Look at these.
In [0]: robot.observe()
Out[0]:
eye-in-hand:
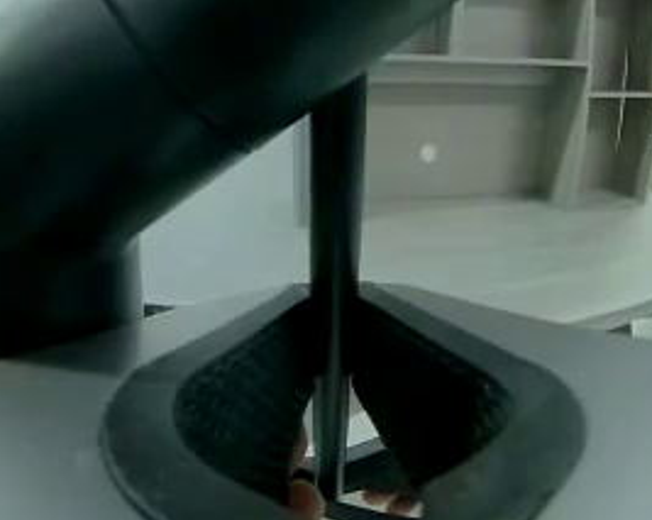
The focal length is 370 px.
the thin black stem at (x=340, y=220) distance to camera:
9.9 cm.
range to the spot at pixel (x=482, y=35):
65.9 cm.
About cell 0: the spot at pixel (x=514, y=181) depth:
85.9 cm.
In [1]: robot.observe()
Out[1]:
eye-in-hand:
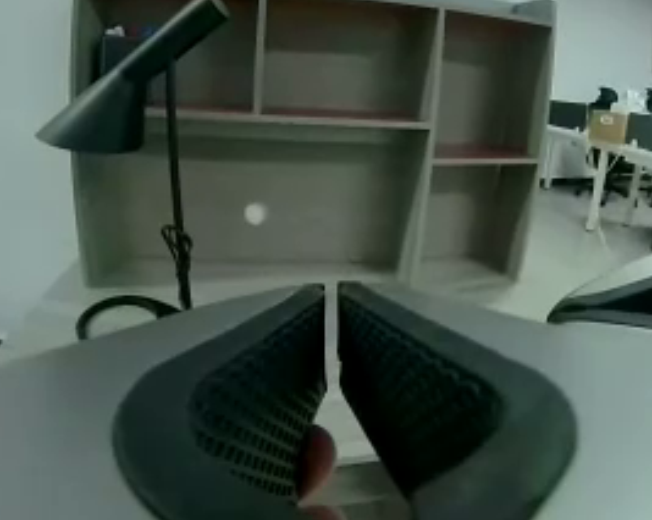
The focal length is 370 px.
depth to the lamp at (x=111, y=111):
39.9 cm.
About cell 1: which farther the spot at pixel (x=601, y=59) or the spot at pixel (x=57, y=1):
The spot at pixel (x=601, y=59).
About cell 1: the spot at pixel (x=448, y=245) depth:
87.3 cm.
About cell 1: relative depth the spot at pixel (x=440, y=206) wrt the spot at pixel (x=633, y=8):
-212.4 cm.
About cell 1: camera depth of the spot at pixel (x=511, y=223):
78.4 cm.
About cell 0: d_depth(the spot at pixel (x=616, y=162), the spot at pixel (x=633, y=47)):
17.6 cm.
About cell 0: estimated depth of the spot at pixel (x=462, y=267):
62.4 cm.
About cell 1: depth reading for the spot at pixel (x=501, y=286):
78.6 cm.
